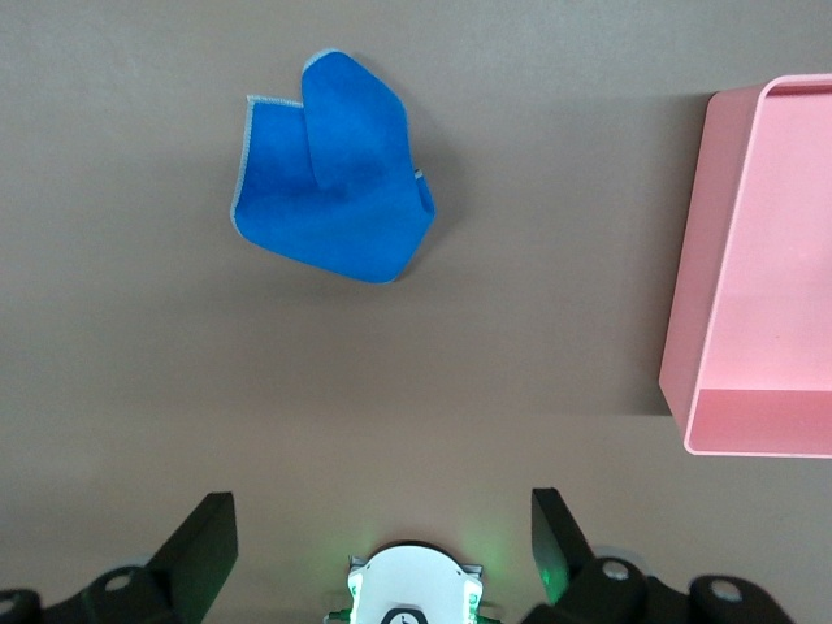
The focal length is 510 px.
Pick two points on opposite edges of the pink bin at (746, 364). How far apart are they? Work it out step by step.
True size ~ 31.6 cm
Edges: (746, 89), (746, 454)
Size in the image = 454 - 89 = 365 px
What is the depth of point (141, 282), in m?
0.558
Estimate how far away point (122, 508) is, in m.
0.710
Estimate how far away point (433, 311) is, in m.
0.540
